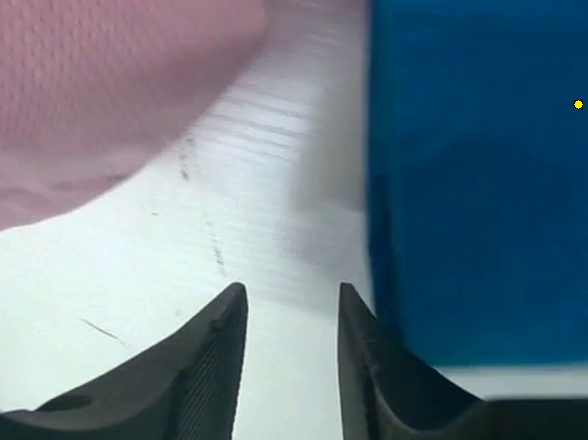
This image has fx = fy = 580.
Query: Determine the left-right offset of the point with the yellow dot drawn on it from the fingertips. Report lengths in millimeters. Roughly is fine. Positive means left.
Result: -63
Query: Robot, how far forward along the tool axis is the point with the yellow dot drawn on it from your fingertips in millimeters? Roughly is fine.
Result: 17
